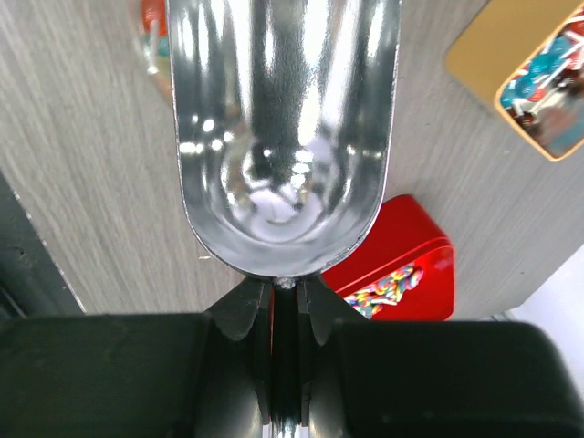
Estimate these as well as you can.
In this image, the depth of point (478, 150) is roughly 30.5 centimeters.
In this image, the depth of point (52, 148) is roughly 18.0 centimeters.
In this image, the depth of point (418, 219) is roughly 29.3 centimeters.
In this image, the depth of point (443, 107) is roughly 25.5 centimeters.
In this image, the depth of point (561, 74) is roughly 24.8 centimeters.
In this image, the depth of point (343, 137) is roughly 11.2 centimeters.
